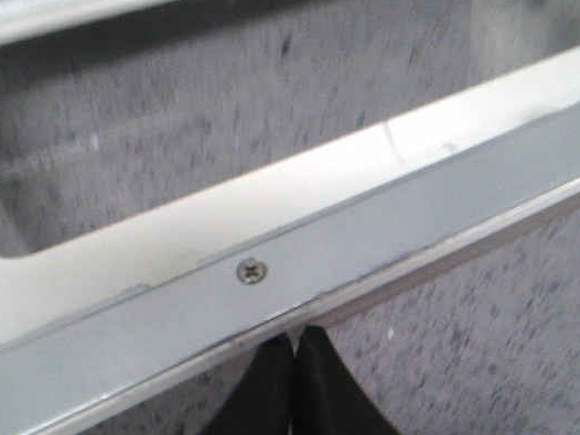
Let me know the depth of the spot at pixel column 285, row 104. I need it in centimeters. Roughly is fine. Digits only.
23

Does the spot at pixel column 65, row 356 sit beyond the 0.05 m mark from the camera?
yes

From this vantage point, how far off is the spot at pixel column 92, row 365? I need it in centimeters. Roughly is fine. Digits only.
10

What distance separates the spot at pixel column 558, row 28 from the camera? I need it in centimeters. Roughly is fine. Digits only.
23

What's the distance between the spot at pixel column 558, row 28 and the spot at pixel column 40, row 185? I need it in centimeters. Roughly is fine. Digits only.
22

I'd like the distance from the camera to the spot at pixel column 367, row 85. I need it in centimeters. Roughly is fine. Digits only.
23

